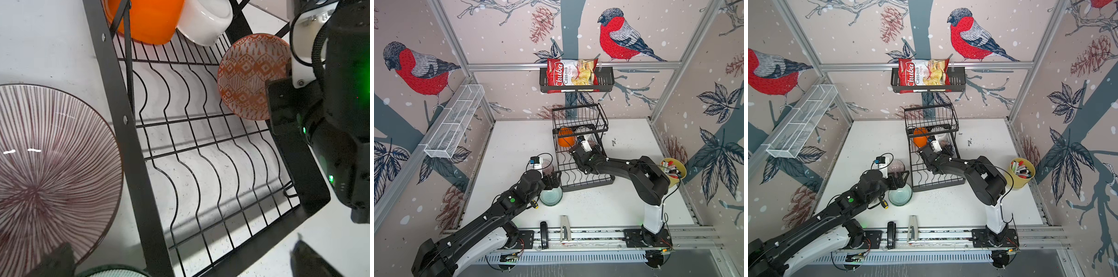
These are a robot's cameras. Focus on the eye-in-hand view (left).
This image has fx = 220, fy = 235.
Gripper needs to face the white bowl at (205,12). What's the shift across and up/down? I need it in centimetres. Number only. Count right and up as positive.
[4.1, 7.7]
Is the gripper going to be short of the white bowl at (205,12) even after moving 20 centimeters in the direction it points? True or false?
true
